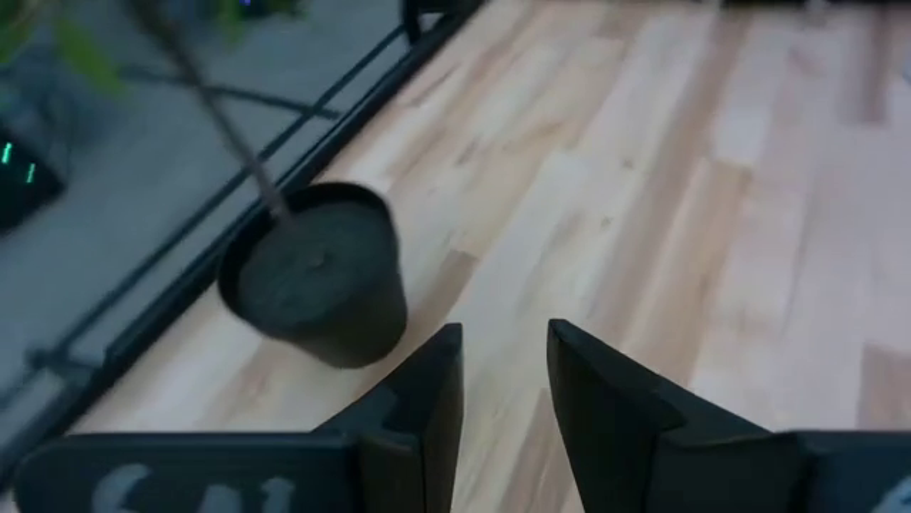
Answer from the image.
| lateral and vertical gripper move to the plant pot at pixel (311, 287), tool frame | 108 millimetres left, 63 millimetres down |
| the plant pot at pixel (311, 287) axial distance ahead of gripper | 179 millimetres |
